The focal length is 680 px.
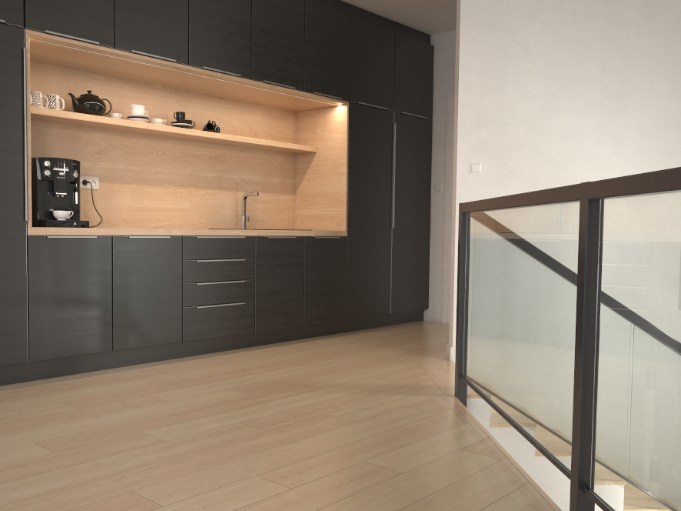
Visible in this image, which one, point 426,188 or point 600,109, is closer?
point 600,109

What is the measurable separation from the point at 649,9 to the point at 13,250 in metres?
4.16

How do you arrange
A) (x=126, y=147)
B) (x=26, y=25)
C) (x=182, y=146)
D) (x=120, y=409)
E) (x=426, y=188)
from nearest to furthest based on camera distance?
1. (x=120, y=409)
2. (x=26, y=25)
3. (x=126, y=147)
4. (x=182, y=146)
5. (x=426, y=188)

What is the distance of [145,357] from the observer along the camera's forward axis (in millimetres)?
4280

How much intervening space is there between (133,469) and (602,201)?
1.79 m

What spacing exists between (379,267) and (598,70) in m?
2.37

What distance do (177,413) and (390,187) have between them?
3.40 meters

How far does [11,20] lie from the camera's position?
3560 millimetres

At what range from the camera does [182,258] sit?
4.41 meters

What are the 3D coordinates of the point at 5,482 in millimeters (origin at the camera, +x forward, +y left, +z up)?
(2247, 1116, -757)

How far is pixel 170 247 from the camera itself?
4335 mm

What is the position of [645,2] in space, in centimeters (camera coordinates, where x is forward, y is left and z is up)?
(449, -198, 164)

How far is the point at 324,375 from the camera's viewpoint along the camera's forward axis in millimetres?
4011

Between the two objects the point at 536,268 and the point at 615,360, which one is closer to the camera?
the point at 615,360

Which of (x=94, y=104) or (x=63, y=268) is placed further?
(x=94, y=104)

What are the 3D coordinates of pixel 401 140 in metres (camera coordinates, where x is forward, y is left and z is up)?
(6.12, -0.55, 1.03)

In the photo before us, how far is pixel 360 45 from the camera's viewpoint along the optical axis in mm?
5653

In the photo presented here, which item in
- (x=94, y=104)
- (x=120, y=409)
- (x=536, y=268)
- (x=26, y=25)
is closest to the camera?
(x=536, y=268)

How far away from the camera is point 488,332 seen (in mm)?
3032

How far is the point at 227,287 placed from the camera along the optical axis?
4.69 metres

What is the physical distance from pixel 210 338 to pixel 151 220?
38.6 inches

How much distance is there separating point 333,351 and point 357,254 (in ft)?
3.76

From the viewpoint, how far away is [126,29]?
13.3 feet
